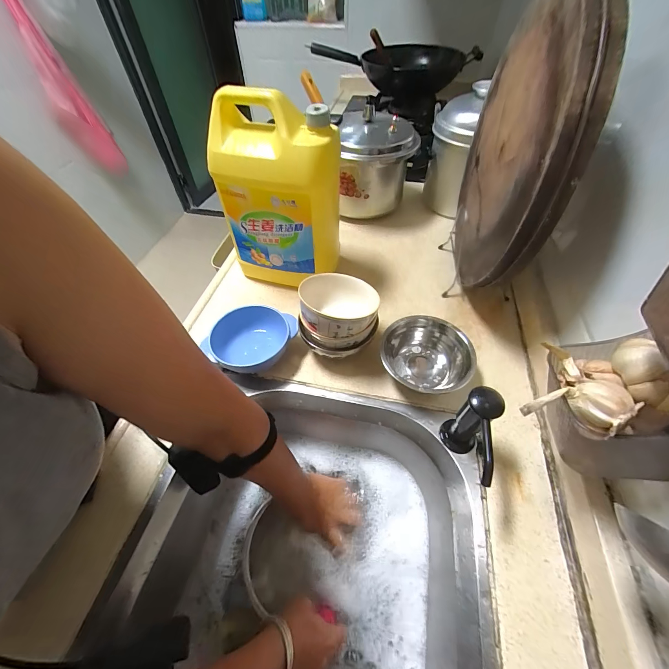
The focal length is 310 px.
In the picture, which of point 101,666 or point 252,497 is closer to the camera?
point 101,666

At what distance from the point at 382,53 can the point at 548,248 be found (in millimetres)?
1141

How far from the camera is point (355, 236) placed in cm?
71.2

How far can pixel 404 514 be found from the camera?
0.466 m

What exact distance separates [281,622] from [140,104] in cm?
258.0

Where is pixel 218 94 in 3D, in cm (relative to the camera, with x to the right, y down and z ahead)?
(-16.2, -33.4, 42.6)

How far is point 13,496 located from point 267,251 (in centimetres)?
43.5

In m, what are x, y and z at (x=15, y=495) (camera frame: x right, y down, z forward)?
(-0.181, 0.091, 0.173)

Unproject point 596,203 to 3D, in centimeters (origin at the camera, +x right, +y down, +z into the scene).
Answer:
(47.9, -24.0, 55.9)

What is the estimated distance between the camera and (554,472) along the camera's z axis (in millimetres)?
381

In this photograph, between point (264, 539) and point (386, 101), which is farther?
point (386, 101)

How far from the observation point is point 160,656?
0.269 metres

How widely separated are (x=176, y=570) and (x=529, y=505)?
18.52 inches

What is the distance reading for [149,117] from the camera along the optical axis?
75.06 inches

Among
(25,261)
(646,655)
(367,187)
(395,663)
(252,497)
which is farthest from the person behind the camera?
(367,187)

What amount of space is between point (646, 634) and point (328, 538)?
349mm

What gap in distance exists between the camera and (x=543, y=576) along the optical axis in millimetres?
322

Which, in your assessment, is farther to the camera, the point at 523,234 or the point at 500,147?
the point at 500,147

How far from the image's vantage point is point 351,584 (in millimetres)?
414

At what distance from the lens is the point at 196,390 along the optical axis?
27.7cm

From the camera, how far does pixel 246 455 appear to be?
0.346 meters

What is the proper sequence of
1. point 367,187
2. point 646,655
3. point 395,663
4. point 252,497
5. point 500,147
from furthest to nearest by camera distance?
1. point 367,187
2. point 252,497
3. point 500,147
4. point 395,663
5. point 646,655

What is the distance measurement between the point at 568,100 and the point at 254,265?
47.1cm
